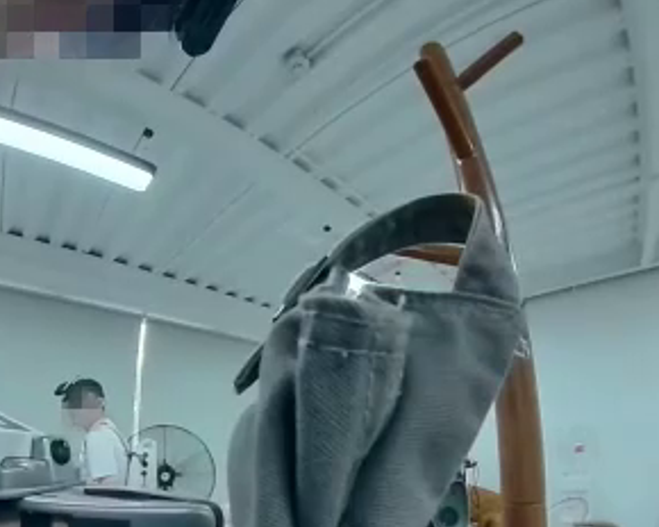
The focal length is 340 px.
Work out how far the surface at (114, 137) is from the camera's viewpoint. 1.96 meters.
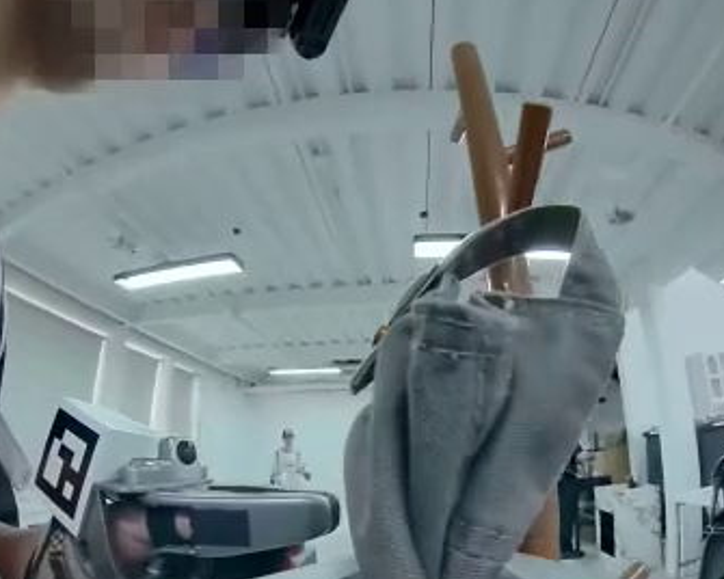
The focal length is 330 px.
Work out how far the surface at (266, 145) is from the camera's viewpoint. 2.14 meters.
